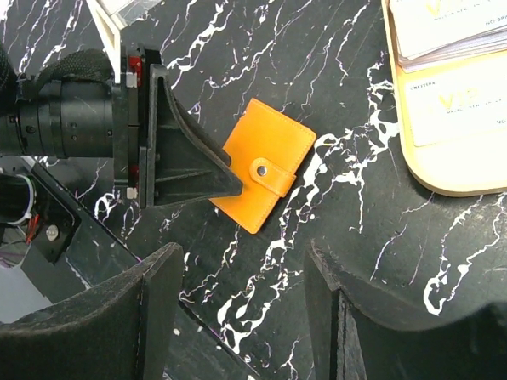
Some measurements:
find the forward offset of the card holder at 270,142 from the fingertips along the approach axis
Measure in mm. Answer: 173 millimetres from the fingertips.
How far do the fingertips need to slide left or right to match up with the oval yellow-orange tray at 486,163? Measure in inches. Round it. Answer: Looks like 7 inches to the right.
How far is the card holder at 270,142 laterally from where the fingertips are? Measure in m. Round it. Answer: It comes to 0.02 metres to the right.
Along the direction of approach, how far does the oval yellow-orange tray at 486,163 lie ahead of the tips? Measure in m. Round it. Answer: Still 0.11 metres.
